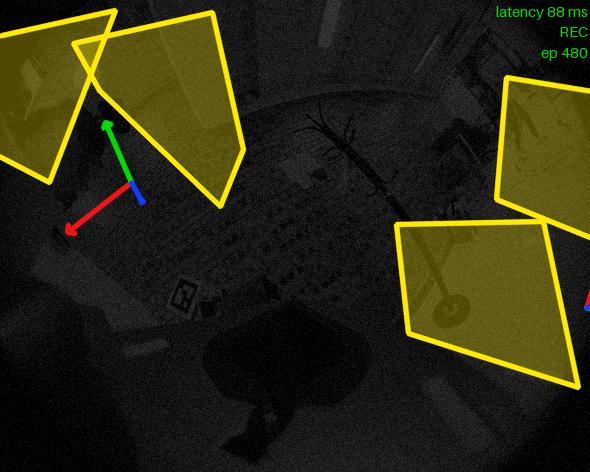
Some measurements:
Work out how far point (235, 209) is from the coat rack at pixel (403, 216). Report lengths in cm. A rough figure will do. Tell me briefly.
~109 cm
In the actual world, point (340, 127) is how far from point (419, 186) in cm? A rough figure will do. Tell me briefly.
Looks like 108 cm.
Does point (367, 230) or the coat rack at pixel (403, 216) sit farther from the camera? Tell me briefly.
Point (367, 230), I'd say.
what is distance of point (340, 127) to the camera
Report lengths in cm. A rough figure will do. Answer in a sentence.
I'd estimate 123 cm.
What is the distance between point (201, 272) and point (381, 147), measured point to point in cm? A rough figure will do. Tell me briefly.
Roughly 202 cm.
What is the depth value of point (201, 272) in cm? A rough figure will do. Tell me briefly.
Roughly 83 cm from the viewpoint.
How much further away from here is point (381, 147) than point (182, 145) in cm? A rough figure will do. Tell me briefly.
20 cm, approximately.
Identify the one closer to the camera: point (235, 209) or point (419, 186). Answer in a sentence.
Point (235, 209) is in front.
